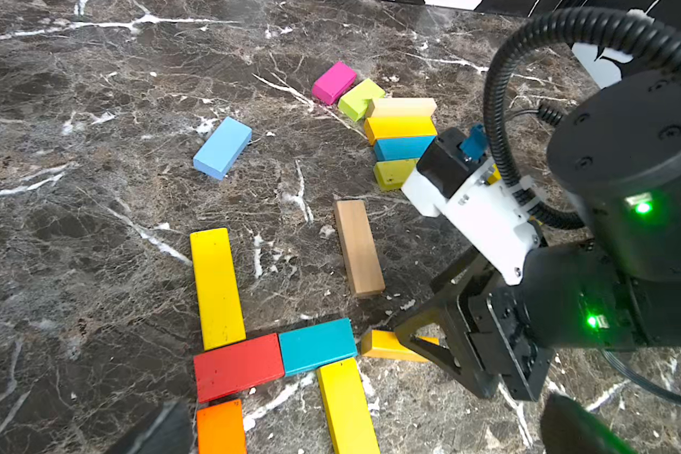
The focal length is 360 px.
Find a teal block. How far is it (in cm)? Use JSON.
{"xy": [317, 345], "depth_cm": 29.0}
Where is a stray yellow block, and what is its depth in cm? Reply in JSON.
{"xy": [357, 452], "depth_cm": 26.2}
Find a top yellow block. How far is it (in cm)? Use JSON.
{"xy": [382, 127], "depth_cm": 43.5}
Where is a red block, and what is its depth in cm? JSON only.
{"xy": [245, 363], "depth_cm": 26.7}
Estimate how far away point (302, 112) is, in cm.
42.6
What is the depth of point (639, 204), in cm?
12.6
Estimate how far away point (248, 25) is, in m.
0.47
